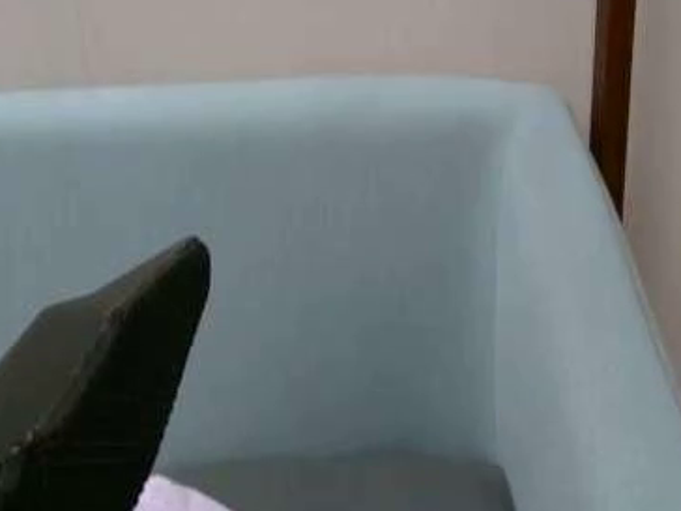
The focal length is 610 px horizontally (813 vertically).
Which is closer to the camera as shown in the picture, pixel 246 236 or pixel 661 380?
pixel 661 380

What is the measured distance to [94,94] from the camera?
2.792 feet

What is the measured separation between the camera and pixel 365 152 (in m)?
0.771

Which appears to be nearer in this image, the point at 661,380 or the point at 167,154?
the point at 661,380

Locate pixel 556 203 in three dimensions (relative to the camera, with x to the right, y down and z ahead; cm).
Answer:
(22.9, -4.1, 62.4)

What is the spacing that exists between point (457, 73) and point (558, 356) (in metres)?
0.434

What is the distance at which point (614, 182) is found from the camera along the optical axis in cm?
77.6

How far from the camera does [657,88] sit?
85.7 cm

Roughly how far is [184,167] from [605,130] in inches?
21.41

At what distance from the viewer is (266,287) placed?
0.807m

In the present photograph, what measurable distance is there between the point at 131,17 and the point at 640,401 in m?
0.770

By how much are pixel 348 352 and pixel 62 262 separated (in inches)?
15.02

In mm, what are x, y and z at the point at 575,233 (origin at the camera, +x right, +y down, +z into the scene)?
(233, -17, 583)

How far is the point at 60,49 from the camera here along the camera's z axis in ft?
3.003

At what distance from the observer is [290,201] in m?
0.788

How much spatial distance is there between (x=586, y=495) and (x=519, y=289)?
0.793ft

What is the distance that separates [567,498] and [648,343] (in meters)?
0.116

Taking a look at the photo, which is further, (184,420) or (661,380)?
(184,420)

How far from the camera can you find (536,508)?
1.904 feet

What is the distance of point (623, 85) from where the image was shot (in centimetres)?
74.8

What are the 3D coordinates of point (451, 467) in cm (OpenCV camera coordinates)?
(14.4, 20.3, 76.9)
